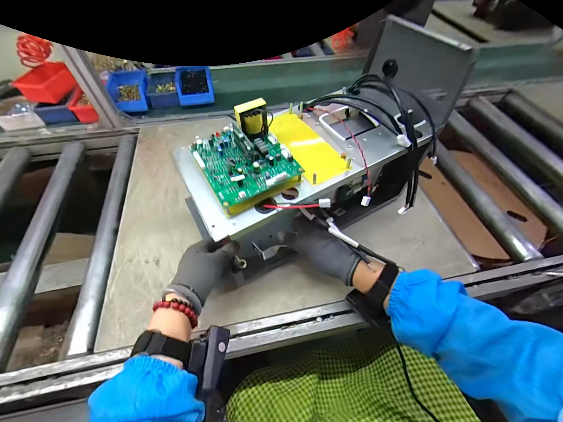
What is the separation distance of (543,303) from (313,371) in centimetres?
49.2

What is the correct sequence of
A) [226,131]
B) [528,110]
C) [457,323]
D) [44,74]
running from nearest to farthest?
[457,323]
[226,131]
[44,74]
[528,110]

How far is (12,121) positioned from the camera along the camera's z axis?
68.0 centimetres

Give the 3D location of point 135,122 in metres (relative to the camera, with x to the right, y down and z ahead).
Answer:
(-0.443, -0.268, 0.744)

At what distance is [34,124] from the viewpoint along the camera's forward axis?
2.309 ft

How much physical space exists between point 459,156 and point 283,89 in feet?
2.170

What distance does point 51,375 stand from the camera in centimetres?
38.0

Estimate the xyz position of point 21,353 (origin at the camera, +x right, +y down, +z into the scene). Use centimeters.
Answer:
(-79.7, 43.7, 75.4)

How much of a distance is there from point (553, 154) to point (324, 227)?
76.3 cm

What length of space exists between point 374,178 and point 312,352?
1.450 feet

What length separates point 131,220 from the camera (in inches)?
21.11

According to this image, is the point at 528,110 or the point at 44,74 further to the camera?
the point at 528,110

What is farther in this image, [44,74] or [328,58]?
[328,58]

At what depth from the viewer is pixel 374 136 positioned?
17.31 inches

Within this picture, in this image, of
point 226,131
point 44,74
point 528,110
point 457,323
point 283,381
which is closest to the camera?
point 457,323

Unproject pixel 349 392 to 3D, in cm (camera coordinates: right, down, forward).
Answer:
(14.4, 38.9, 52.5)

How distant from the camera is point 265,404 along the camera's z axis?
470 mm

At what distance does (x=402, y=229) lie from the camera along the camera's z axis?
550 mm

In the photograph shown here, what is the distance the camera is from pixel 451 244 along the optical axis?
0.509 meters

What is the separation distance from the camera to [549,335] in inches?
9.77

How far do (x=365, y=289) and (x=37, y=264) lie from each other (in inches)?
25.95

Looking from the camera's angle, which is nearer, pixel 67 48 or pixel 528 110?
pixel 67 48

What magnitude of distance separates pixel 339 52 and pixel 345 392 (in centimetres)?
120.7
